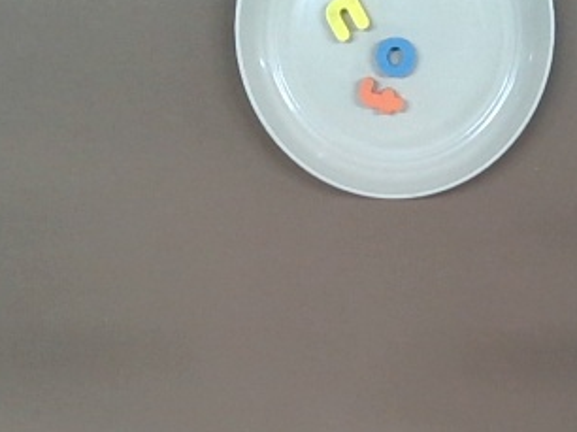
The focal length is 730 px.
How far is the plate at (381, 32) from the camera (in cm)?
45.1
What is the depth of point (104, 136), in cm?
50.0
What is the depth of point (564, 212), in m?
0.515
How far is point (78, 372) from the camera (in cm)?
57.1
